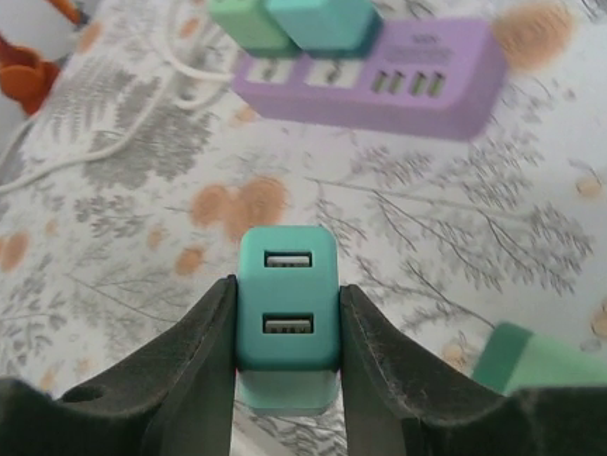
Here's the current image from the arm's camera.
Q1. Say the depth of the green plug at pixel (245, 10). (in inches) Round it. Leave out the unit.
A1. 11

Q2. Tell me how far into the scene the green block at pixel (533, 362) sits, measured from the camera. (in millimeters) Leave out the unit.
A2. 187

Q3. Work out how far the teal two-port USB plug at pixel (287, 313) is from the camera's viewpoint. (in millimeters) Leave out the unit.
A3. 133

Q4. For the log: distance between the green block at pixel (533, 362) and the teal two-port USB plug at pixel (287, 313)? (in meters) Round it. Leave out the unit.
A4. 0.10

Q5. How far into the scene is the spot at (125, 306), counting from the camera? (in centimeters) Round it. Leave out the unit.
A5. 37

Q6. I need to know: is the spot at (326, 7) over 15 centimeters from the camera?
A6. Yes

